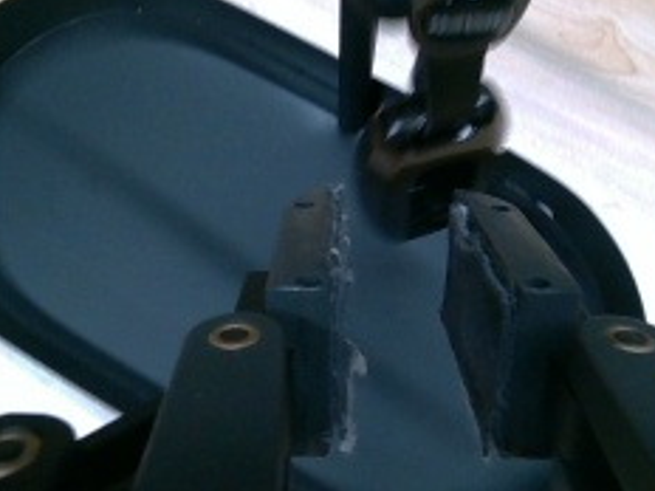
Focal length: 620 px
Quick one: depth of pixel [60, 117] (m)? 0.266
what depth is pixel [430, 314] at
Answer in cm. 25.1
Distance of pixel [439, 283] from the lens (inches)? 10.0
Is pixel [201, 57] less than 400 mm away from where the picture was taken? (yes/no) yes
